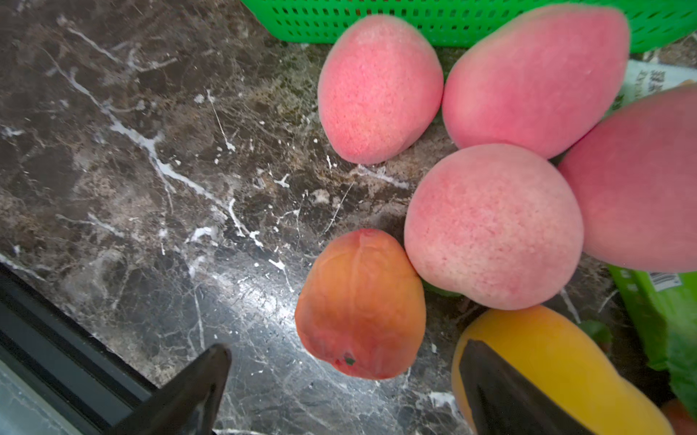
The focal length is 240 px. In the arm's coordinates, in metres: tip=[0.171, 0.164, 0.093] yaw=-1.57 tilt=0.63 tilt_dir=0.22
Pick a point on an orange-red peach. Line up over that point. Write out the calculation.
Orange-red peach: at (360, 305)
Spot straight below the gripper: (354, 340)
Gap right in the image ≈ 0.003 m
Gap up in the image ≈ 0.014 m
Image right, in the arm's axes = (cos(yaw), sin(yaw)) = (cos(-1.57), sin(-1.57)) = (0.001, -1.000)
Image up, in the arm's axes = (-sin(yaw), cos(yaw)) = (1.000, 0.001)
Move = gap right · image right + gap up · image up = 0.003 · (0.001, -1.000) + 0.014 · (1.000, 0.001) = (0.014, -0.003) m
Target = tip + move = (0.171, 0.164) + (0.014, -0.003) = (0.185, 0.161) m
Length of the move = √(0.014² + (-0.003)²) = 0.014 m
Lined up to begin with (within 0.02 m)? 0.014 < 0.02, so yes
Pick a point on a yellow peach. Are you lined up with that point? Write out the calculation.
Yellow peach: at (565, 350)
Spot straight below the gripper: (354, 340)
Gap right in the image ≈ 0.090 m
Gap up in the image ≈ -0.001 m
Image right, in the arm's axes = (cos(yaw), sin(yaw)) = (cos(-1.57), sin(-1.57)) = (0.001, -1.000)
Image up, in the arm's axes = (-sin(yaw), cos(yaw)) = (1.000, 0.001)
Move = gap right · image right + gap up · image up = 0.090 · (0.001, -1.000) + (-0.001) · (1.000, 0.001) = (-0.001, -0.090) m
Target = tip + move = (0.171, 0.164) + (-0.001, -0.090) = (0.170, 0.074) m
Length of the move = √((-0.001)² + (-0.090)²) = 0.090 m
Lined up (within 0.02 m)? 0.090 ≥ 0.02, so no
